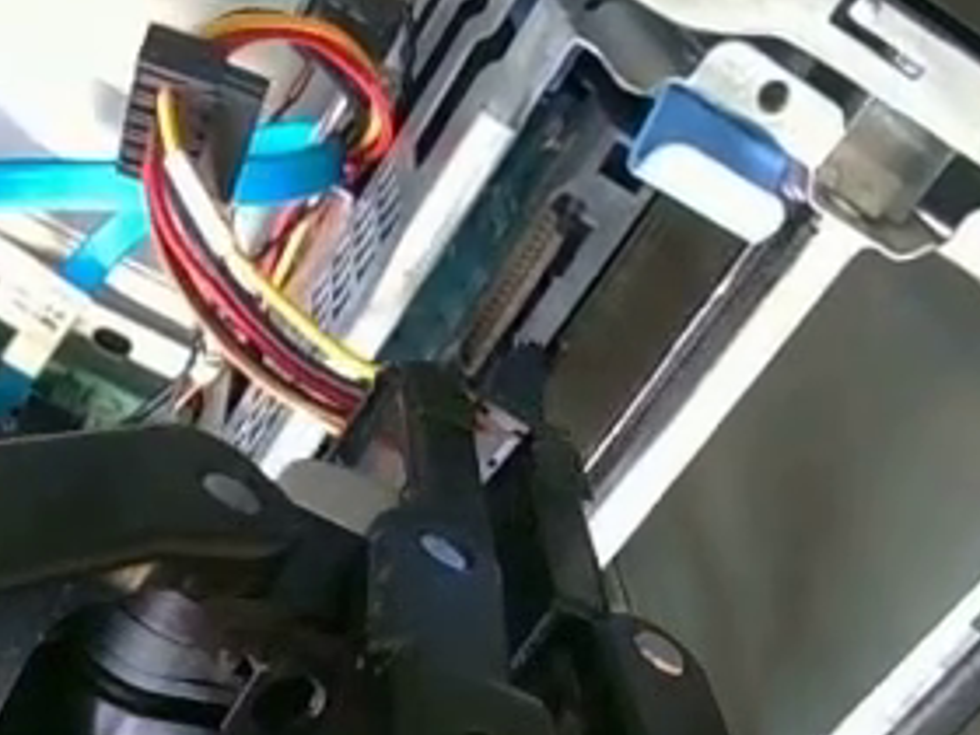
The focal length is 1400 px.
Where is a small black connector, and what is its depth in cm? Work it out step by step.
Pixel: (222, 99)
Edges: (131, 95), (253, 130)
Size in the image = √((253 − 131)² + (130 − 95)²) = 127 px
Physical size ≈ 1.4 cm
Depth = focal length × physical size ÷ size in the image = 1400 × 1.4 ÷ 127 = 15.4 cm
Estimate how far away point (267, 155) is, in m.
0.207
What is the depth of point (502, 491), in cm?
14.9
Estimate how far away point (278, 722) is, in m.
0.111
